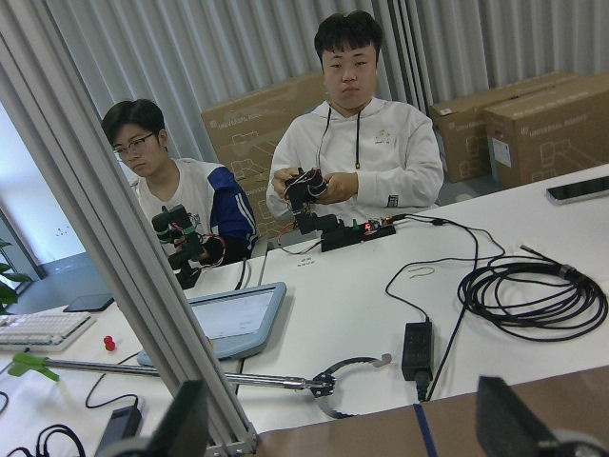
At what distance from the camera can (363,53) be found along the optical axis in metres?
1.29

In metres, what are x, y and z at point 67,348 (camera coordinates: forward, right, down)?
(1.084, -0.599, 0.303)

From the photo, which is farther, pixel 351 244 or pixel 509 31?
pixel 509 31

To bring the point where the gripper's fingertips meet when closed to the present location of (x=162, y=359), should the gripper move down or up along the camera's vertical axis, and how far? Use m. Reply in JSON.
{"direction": "down", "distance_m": 0.090}

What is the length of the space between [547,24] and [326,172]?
2.48 metres

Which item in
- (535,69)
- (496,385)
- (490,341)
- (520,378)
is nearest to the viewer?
(496,385)

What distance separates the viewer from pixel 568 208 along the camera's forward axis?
3.214 ft

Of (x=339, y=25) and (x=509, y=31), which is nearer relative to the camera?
(x=339, y=25)

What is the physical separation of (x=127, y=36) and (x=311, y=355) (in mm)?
2966

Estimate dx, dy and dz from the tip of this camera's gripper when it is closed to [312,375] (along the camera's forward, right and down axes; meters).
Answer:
(0.598, -0.006, 0.197)

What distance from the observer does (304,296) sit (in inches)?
38.71

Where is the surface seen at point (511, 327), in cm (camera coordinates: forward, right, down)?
(72.1, 33.1, 16.5)

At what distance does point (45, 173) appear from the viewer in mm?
410

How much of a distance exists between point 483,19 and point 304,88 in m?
1.32

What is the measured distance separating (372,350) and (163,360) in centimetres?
39.2

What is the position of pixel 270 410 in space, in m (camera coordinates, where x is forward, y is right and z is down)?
(0.715, -0.063, 0.300)

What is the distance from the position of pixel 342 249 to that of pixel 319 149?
467 millimetres

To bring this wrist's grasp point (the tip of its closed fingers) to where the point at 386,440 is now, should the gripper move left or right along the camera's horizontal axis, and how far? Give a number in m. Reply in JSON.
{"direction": "right", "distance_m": 0.081}

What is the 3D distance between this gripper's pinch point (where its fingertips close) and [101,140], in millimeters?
357

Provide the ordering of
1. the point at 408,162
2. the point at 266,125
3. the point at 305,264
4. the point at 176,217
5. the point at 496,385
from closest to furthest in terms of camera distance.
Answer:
the point at 496,385, the point at 305,264, the point at 176,217, the point at 408,162, the point at 266,125

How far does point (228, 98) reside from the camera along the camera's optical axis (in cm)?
315.3

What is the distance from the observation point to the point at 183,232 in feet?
3.96

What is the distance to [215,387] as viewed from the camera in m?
0.52

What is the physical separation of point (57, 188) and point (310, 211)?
31.63 inches

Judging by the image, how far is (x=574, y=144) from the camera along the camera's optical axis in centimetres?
244.4

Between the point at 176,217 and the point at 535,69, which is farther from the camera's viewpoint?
the point at 535,69

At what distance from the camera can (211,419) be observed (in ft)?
1.75
